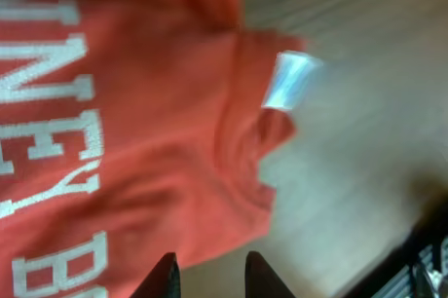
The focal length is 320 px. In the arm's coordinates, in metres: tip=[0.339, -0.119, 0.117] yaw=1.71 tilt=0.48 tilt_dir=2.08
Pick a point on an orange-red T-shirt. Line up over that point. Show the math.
Orange-red T-shirt: at (90, 130)
Going straight down, the gripper lands at: (149, 184)
Error right in the picture ~ -0.026 m
Error up in the picture ~ 0.034 m
Picture right, in the arm's axes = (cos(yaw), sin(yaw)) = (cos(1.71), sin(1.71)) = (-0.139, 0.990)
Picture up, in the arm's axes = (-sin(yaw), cos(yaw)) = (-0.990, -0.139)
Move = error right * picture right + error up * picture up = -0.026 * (-0.139, 0.990) + 0.034 * (-0.990, -0.139) = (-0.030, -0.030) m
Goal = tip + move = (0.339, -0.119) + (-0.030, -0.030) = (0.309, -0.149) m
Distance to move = sqrt((-0.030)**2 + (-0.030)**2) = 0.042 m
Lined up to begin with (within 0.02 m)? 0.042 >= 0.02, so no
